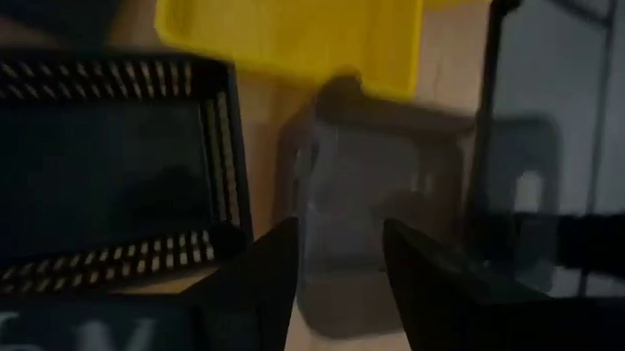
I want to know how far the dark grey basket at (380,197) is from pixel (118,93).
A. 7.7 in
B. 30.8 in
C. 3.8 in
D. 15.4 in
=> A
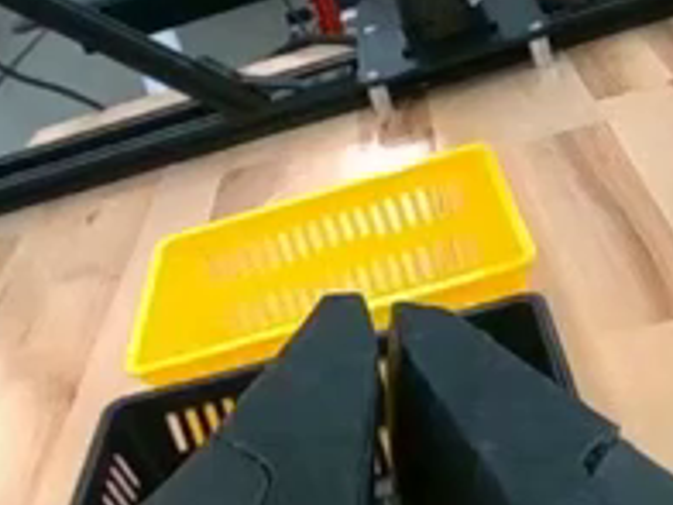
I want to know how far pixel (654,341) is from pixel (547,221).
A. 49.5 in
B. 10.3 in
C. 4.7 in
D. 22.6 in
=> C
